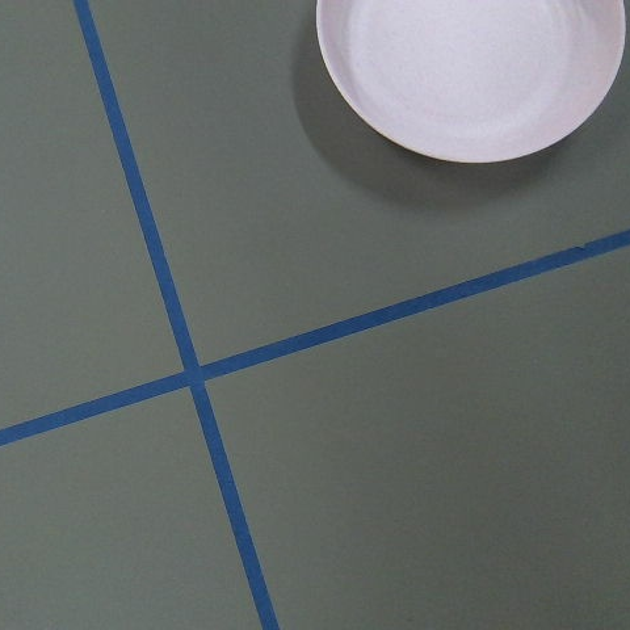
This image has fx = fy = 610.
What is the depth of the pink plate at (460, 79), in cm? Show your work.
Physical size ≈ 17.7 cm
Edge pixels: (335, 81), (612, 81)
Size in pixels = 612 − 335 = 277 px
Depth = focal length × physical size / size in pixels = 610 × 17.7 / 277 = 39.0 cm
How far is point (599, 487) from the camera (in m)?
0.388
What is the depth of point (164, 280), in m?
0.412
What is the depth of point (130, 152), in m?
0.423
